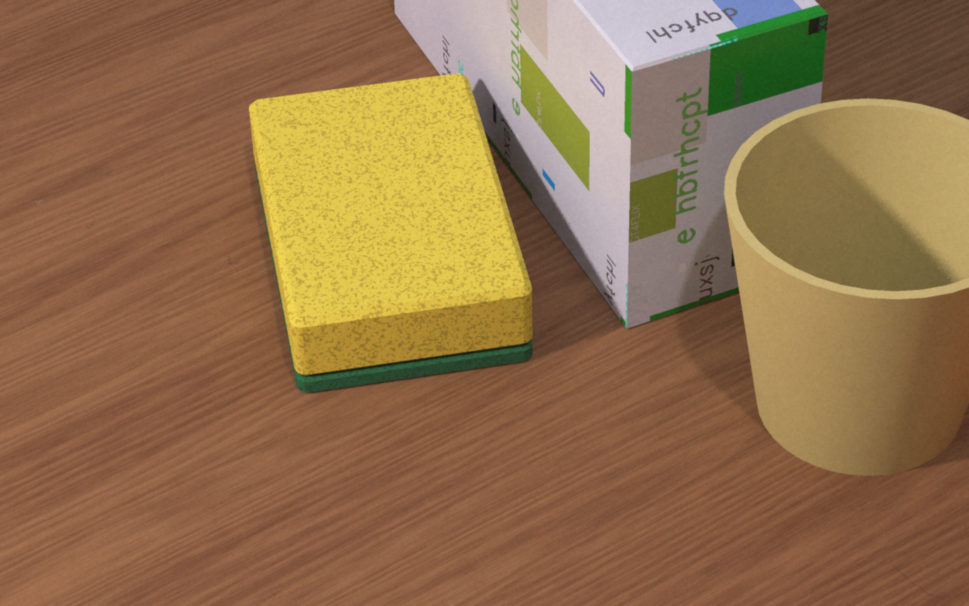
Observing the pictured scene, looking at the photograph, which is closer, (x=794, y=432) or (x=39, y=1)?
(x=794, y=432)

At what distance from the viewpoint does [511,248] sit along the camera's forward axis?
2.359 ft

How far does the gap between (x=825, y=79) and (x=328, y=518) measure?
0.806 ft

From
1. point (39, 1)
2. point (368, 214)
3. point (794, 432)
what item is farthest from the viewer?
point (39, 1)

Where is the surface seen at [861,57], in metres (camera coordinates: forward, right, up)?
(0.829, 0.124, 0.081)

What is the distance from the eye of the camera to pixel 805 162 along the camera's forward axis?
692mm

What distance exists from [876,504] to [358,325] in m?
0.15

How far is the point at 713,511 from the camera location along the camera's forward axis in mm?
679

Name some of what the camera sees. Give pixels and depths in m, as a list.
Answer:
- sponge (389,233): 0.725 m

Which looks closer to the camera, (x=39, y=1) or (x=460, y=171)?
(x=460, y=171)

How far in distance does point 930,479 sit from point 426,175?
173 millimetres

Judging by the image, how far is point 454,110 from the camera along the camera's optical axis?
76.7 cm

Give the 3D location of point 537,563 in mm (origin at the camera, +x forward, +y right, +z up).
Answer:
(667, 14, -69)

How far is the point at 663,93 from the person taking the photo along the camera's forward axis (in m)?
0.68

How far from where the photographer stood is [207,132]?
80.8 cm

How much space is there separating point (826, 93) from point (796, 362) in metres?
0.18

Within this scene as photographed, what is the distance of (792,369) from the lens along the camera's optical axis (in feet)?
2.18

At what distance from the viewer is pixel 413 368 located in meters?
0.72
